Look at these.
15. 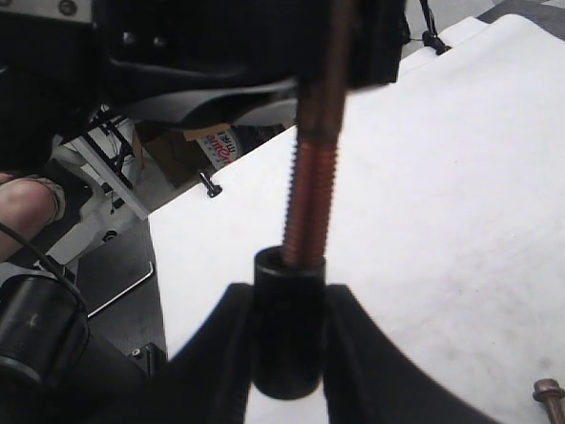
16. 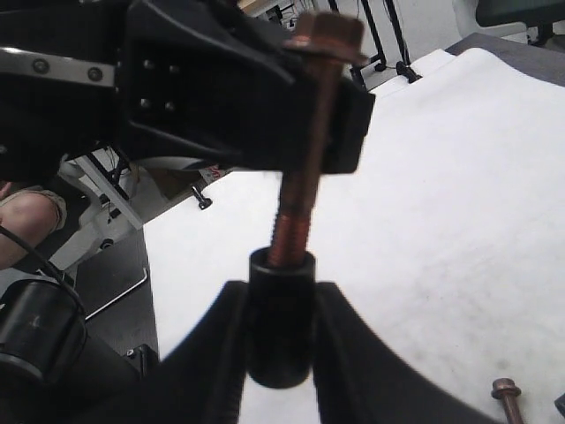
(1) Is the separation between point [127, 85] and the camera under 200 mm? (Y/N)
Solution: Y
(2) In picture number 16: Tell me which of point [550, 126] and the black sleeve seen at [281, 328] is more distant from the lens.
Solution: point [550, 126]
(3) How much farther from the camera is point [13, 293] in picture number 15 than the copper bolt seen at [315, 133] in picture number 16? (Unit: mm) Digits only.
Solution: 316
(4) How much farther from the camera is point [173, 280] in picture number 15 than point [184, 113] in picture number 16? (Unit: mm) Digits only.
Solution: 464
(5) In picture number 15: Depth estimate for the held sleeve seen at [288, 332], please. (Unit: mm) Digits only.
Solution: 107
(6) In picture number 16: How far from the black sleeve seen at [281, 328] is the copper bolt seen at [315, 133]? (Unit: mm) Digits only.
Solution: 48
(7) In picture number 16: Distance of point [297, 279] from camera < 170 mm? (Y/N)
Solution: Y
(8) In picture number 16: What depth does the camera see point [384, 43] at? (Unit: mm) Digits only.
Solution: 2539
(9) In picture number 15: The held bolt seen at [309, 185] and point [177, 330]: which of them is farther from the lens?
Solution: point [177, 330]
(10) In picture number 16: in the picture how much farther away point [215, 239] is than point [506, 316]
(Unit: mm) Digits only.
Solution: 260
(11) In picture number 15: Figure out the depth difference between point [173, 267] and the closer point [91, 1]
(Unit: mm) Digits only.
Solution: 493
